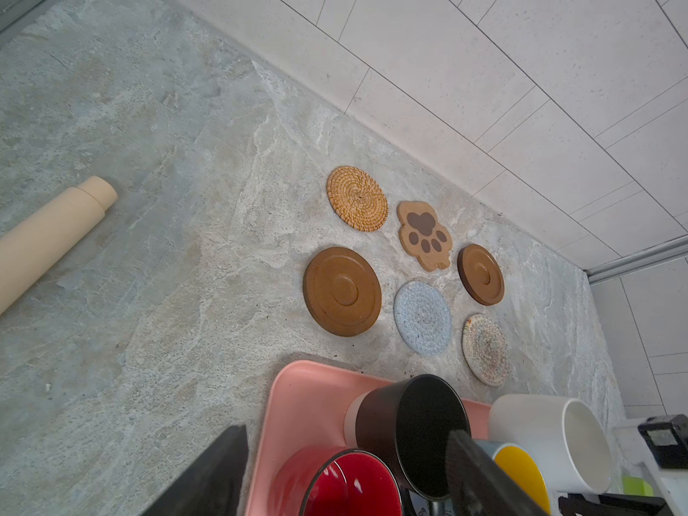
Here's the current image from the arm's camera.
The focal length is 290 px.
- Depth of the round cream crochet coaster at [484, 349] from the viewer? [centimeters] Reply in plain English.
- It's 45.3 centimeters away.
- How far would I have to move to get from the surface at [597, 445] to the round cream crochet coaster at [484, 349] in a straight line? [centimeters] Reply in plain English.
- 17.0 centimeters or so.
- Tell me which of the surface at [597, 445] and the surface at [344, 79] sits nearer to the lens. Reply in plain English.
- The surface at [597, 445] is in front.
- Please report the distance between the lens and the surface at [548, 235]. [centimeters] Reply in plain English.
- Roughly 72.9 centimeters.
- What distance separates the surface at [611, 201] from the camera? [centimeters] Reply in plain English.
- 62.1 centimeters, roughly.
- What is the distance between the camera and the surface at [265, 207]? [centimeters] Reply in plain English.
- Estimated at 36.9 centimeters.
